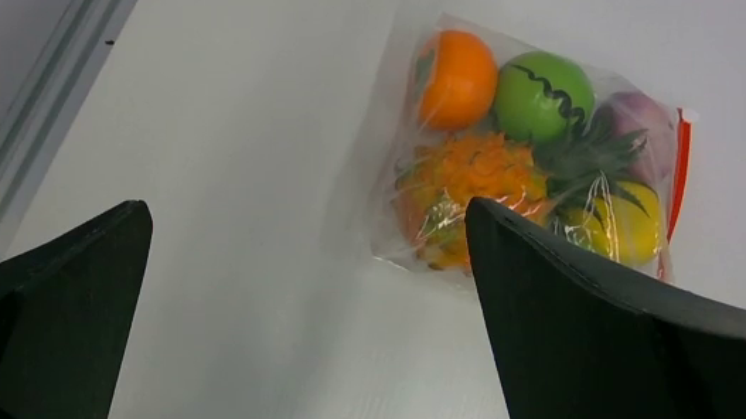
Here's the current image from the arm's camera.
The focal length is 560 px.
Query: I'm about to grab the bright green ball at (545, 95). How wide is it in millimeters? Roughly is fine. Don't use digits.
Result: seventy-four millimetres
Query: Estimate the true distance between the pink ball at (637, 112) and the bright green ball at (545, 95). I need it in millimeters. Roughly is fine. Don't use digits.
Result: eighty-five millimetres
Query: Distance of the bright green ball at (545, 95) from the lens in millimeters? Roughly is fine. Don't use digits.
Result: four hundred seventeen millimetres
